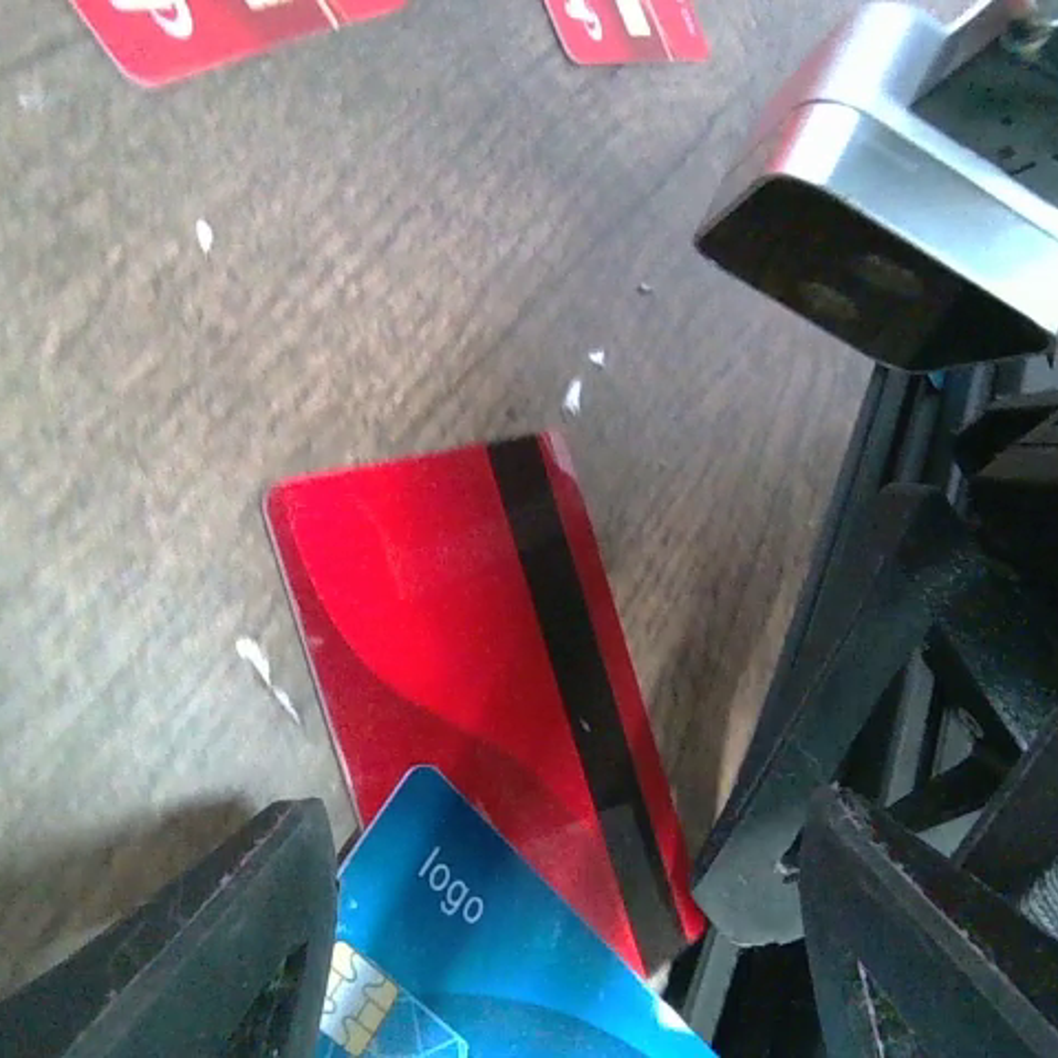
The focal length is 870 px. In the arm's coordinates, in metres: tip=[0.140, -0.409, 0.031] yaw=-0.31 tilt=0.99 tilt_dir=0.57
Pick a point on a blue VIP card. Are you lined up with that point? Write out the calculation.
Blue VIP card: at (461, 959)
Going straight down, the gripper lands at: (439, 841)
Error right in the image: about 0.004 m
Error up in the image: about -0.016 m
Image right, in the arm's axes = (cos(yaw), sin(yaw)) = (cos(-0.31), sin(-0.31)) = (0.952, -0.305)
Image up, in the arm's axes = (-sin(yaw), cos(yaw)) = (0.305, 0.952)
Move = error right * image right + error up * image up = 0.004 * (0.952, -0.305) + (-0.016) * (0.305, 0.952) = (-0.001, -0.016) m
New position = tip + move = (0.140, -0.409) + (-0.001, -0.016) = (0.139, -0.425) m
Distance to move = sqrt((-0.001)^2 + (-0.016)^2) = 0.016 m
Lined up (within 0.02 m)? 0.016 < 0.02, so yes
